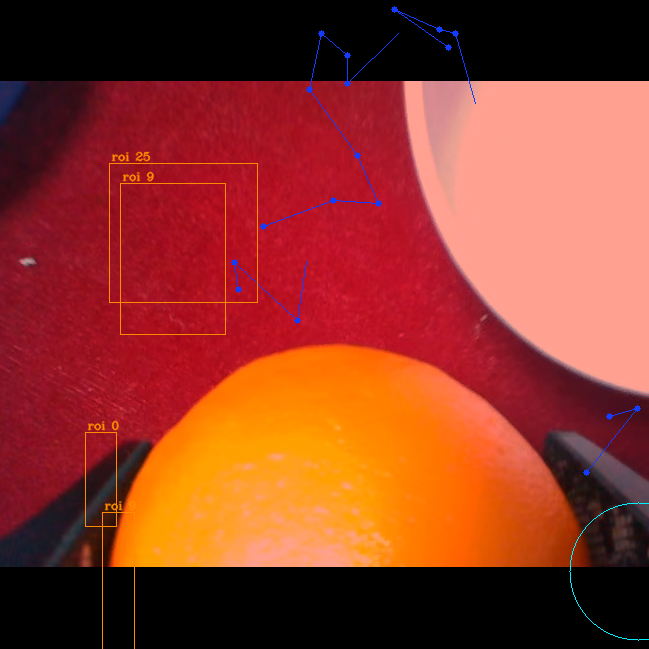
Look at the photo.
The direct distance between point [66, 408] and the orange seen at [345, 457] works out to 175 mm.
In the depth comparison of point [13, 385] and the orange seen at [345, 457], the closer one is the orange seen at [345, 457].
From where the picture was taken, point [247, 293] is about 214 mm away.
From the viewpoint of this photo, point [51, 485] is 230 mm away.
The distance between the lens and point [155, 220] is 209 mm.
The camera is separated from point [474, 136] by 196 mm.
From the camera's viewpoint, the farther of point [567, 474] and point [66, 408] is point [66, 408].
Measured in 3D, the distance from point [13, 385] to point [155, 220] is 79 mm.
